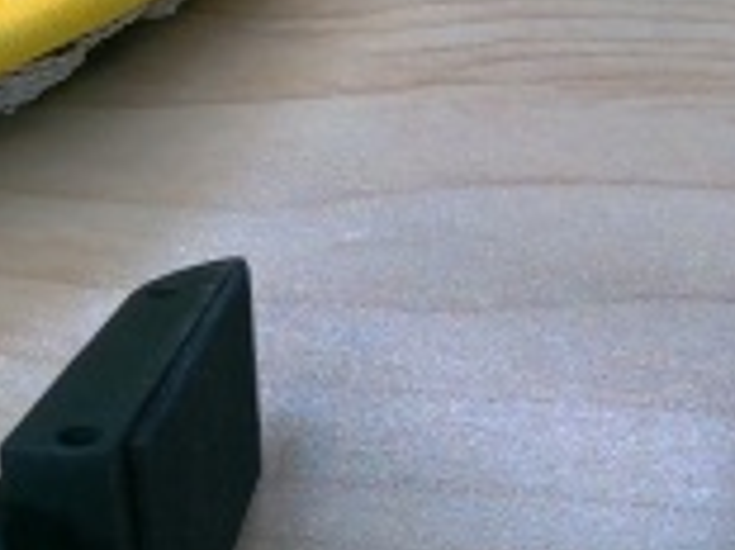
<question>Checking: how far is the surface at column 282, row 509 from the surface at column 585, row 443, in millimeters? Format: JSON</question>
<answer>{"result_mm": 33}</answer>
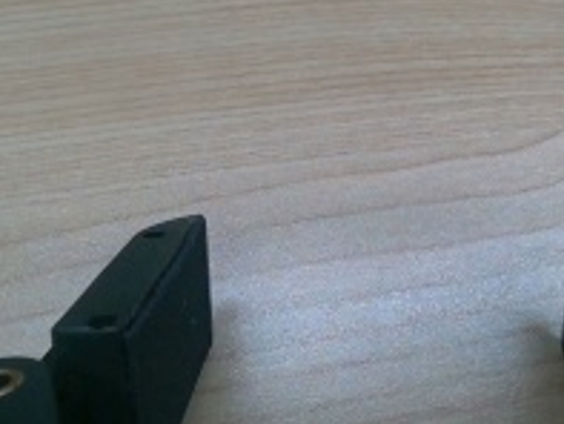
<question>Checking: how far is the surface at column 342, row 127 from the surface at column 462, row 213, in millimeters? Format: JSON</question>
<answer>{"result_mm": 31}</answer>
